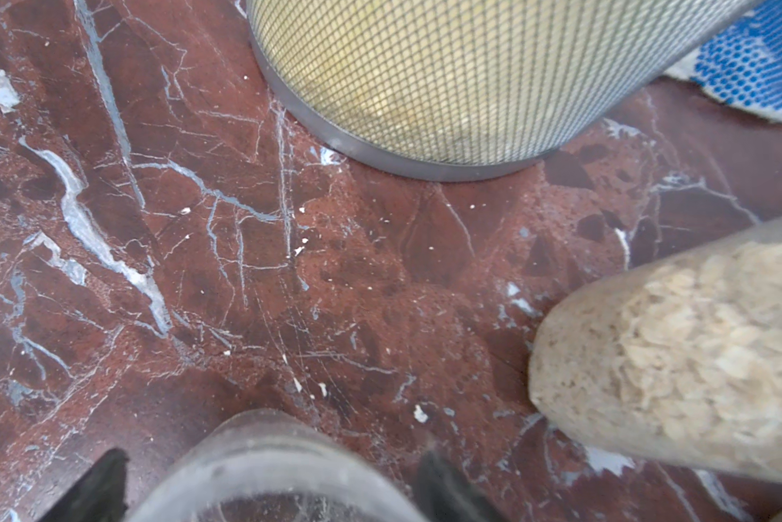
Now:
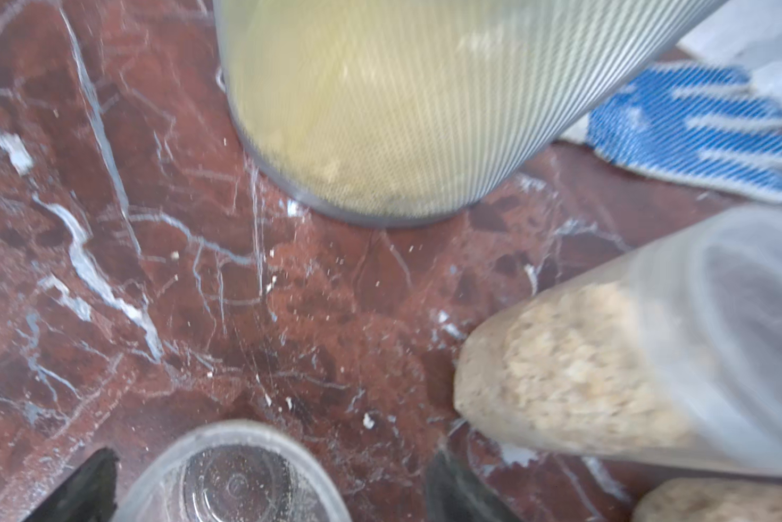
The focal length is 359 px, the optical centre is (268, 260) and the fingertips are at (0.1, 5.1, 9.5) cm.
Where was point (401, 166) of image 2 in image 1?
[472, 97]
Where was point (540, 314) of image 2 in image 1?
[672, 284]
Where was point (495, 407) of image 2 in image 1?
[597, 404]
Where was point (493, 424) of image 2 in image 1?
[590, 425]
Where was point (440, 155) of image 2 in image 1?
[522, 83]
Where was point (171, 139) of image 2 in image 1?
[181, 74]
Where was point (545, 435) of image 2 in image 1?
[679, 445]
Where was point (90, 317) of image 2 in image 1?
[85, 282]
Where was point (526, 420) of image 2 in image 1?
[650, 424]
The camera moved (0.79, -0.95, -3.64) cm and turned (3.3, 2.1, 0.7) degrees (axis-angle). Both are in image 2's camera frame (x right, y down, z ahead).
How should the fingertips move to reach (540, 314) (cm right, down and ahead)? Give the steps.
In image 1: (672, 284)
Lens distortion: small
With the camera's turn undone = (672, 284) rotated by (-3.3, -2.1, -0.7) degrees = (646, 299)
Parallax in x = 646 - 540 = 106 px
Pixels from centre = 646 - 268 = 378 px
Depth = (focal length * move right - pixels from centre * move ahead) / parallax = (359 * 0.79 - 378 * (-3.64)) / 106 = (283.61 - (-1375.92)) / 106 = 1659.53 / 106 = 15.7 cm
Right of the camera ~ 11.9 cm
Down from the camera ~ 2.2 cm
Offset = (right, down, depth) - fingertips = (11.9, 2.2, 15.7) - (0.1, 5.1, 9.5) = (11.8, -2.9, 6.2) cm
Between the fingers? no
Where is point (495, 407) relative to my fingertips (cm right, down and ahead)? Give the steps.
In image 1: (597, 404)
Lens distortion: small
With the camera's turn undone = (597, 404) rotated by (-3.3, -2.1, -0.7) degrees = (583, 419)
Parallax in x = 583 - 495 = 88 px
Pixels from centre = 583 - 268 = 315 px
Depth = (focal length * move right - pixels from centre * move ahead) / parallax = (359 * 0.79 - 315 * (-3.64)) / 88 = (283.61 - (-1146.6)) / 88 = 1430.21 / 88 = 16.3 cm
Right of the camera ~ 10.4 cm
Down from the camera ~ 6.2 cm
Offset = (right, down, depth) - fingertips = (10.4, 6.2, 16.3) - (0.1, 5.1, 9.5) = (10.3, 1.1, 6.8) cm
Between the fingers? no
